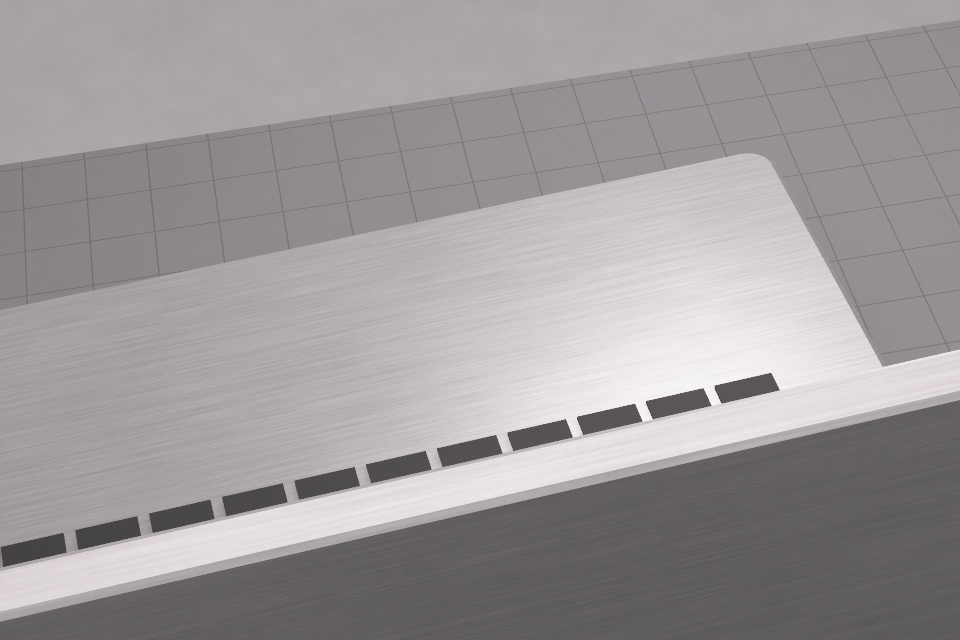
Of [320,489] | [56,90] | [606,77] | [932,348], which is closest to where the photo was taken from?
[320,489]

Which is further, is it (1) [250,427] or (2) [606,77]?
(2) [606,77]

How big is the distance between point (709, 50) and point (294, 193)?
121.8 centimetres

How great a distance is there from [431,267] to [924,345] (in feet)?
0.458

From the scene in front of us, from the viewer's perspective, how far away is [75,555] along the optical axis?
0.301m

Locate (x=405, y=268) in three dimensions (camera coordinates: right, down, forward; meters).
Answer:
(-0.021, -0.015, 0.620)

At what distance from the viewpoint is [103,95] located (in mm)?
1840

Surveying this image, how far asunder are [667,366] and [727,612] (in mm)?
227

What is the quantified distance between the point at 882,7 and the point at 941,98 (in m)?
1.224

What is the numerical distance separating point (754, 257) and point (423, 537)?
1.055 feet

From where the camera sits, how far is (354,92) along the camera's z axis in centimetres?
182.5

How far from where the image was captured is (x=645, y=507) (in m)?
0.320

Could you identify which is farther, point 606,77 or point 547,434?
point 606,77

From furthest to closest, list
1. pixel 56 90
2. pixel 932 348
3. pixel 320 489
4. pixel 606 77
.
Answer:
pixel 56 90
pixel 606 77
pixel 932 348
pixel 320 489

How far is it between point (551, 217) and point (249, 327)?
0.094m

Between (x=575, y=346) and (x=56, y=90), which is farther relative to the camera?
(x=56, y=90)

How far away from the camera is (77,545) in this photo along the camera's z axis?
55.3 centimetres

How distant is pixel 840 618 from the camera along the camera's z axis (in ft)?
1.246

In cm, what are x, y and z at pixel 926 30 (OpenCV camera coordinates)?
(14.4, -9.3, 70.4)

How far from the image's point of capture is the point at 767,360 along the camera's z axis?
58.7 centimetres

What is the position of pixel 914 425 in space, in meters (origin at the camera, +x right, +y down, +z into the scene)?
(0.064, 0.015, 0.320)

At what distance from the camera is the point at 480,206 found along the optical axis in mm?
655

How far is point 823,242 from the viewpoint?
0.636 meters
